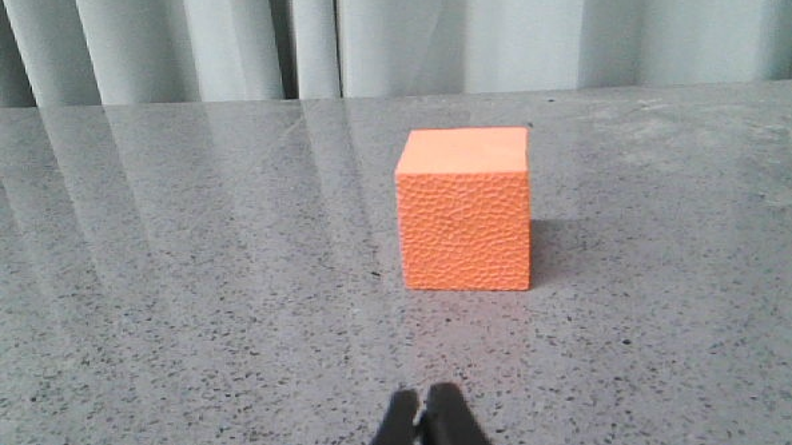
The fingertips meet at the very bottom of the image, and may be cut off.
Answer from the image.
Input: Please find the distance between the orange cube seen at x=461, y=178 and the gripper's fingertips.
Output: ~18.1cm
